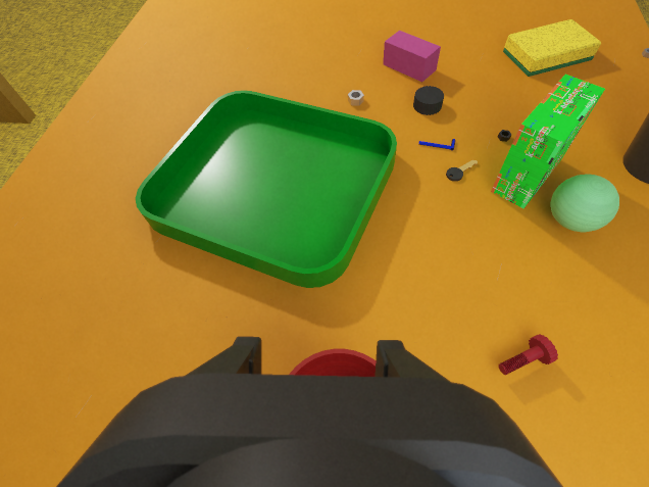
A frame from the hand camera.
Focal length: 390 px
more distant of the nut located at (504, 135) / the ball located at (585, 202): The nut.
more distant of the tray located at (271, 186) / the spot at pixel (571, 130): The tray located at (271, 186).
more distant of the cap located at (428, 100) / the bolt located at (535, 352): The cap.
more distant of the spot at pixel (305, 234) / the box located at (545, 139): The spot at pixel (305, 234).
